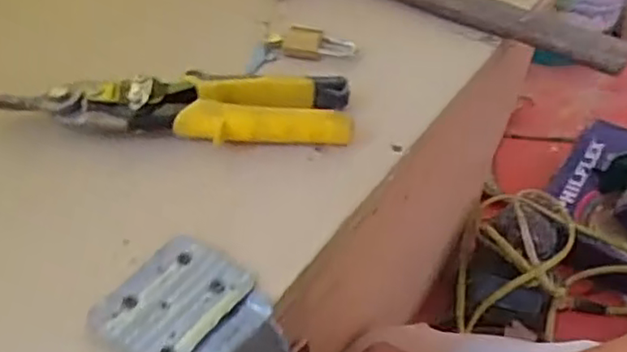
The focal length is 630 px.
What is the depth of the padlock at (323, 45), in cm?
49.3
